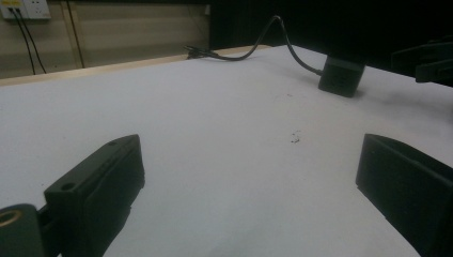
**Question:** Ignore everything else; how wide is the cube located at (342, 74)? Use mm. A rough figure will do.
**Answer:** about 57 millimeters

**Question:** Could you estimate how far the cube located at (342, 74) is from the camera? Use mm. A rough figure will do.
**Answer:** about 370 millimeters

